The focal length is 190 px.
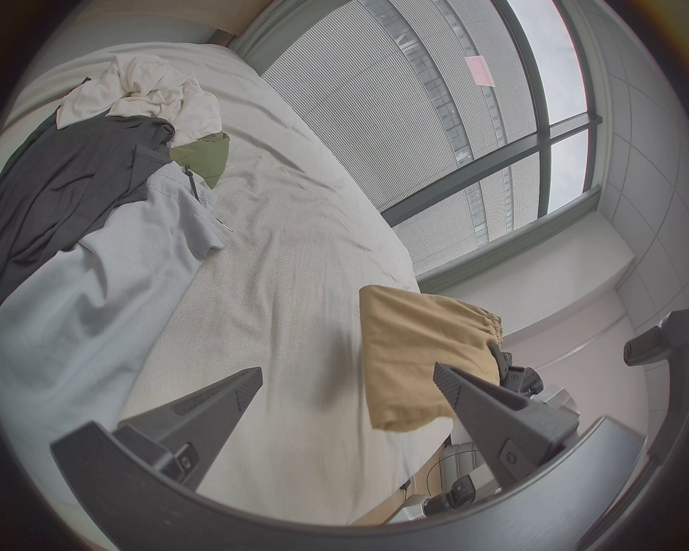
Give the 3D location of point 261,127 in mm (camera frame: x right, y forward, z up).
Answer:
(-246, 427, 436)

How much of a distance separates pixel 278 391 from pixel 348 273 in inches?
13.85

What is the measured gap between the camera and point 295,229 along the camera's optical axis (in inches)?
15.54

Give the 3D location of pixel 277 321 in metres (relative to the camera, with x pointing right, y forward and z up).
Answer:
(-0.101, 0.266, -0.068)

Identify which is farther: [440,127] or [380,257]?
[440,127]

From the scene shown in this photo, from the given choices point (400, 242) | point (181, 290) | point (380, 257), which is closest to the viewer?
point (181, 290)

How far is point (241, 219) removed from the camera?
0.923 ft

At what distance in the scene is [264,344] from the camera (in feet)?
0.76

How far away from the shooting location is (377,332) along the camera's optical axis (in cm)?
21.8

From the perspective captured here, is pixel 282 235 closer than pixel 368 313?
No

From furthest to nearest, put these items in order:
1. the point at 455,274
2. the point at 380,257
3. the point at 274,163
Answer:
the point at 455,274 → the point at 380,257 → the point at 274,163

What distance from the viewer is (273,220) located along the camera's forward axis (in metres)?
0.34

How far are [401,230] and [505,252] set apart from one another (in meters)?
1.19

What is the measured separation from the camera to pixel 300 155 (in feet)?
1.88

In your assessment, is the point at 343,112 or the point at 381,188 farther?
the point at 381,188

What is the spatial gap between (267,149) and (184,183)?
0.31 meters

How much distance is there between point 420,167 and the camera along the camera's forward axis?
121.6 cm

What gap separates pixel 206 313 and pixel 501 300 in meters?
2.26

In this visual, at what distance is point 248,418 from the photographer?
16.6 cm

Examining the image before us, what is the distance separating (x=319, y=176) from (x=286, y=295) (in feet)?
1.68

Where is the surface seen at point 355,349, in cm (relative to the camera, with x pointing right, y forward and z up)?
(2.4, 39.4, -16.4)

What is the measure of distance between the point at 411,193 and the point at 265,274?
1.46 meters

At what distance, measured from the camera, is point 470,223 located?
4.830 ft
